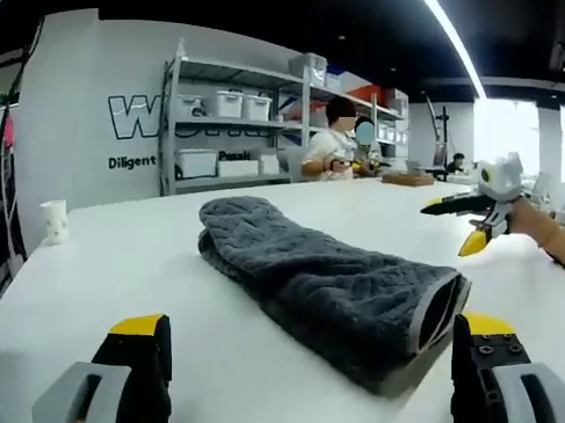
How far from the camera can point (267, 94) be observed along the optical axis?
3002 mm

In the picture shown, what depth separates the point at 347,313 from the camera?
0.158 metres

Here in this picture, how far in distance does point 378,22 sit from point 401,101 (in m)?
2.566

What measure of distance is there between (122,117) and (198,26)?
143.2 cm

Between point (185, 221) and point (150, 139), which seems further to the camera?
point (150, 139)

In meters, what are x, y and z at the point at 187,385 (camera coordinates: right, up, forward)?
(-0.069, -0.118, 0.128)

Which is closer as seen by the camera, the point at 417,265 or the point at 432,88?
the point at 417,265

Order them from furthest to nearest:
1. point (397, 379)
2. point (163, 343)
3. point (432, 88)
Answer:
1. point (432, 88)
2. point (397, 379)
3. point (163, 343)

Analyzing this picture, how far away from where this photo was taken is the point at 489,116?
12.871 ft

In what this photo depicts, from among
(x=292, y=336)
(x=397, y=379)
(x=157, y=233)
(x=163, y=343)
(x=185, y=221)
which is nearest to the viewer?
(x=163, y=343)

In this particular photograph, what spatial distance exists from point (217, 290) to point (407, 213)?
556mm

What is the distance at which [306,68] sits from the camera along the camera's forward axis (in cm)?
250.8

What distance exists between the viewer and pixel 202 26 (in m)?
2.263

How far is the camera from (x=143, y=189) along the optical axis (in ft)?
7.499

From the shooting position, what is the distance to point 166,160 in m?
2.216

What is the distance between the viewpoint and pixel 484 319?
8.0cm

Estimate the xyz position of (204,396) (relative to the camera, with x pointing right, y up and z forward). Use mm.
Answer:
(-54, -120, 121)

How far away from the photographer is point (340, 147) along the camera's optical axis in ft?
5.456

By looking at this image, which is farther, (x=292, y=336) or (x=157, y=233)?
(x=157, y=233)

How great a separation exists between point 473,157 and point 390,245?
6068 mm

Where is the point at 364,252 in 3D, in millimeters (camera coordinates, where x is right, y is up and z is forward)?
(89, -45, 256)

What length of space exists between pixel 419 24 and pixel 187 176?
3452 mm

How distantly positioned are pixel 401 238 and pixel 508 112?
20.522 ft
